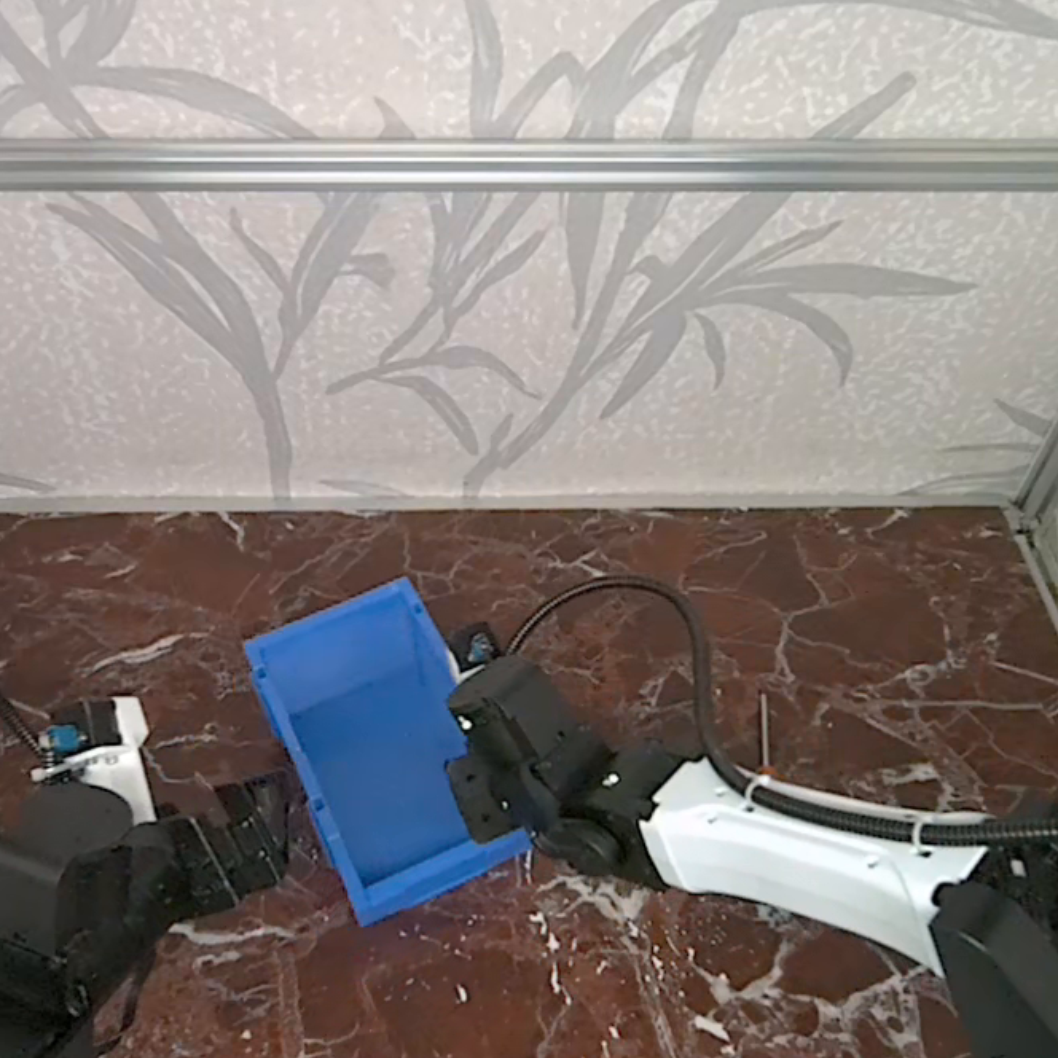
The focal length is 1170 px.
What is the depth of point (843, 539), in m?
1.215
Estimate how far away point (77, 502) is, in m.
1.281
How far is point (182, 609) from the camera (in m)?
1.151
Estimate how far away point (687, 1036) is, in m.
0.887
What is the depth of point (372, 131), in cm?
96.8
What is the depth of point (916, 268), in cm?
107.5
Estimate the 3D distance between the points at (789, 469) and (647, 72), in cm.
47.9
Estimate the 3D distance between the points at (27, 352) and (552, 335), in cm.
50.3
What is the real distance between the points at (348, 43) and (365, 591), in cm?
43.7
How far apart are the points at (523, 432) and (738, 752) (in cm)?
39.5
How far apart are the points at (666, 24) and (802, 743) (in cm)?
61.1
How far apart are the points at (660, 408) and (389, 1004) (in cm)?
64.3
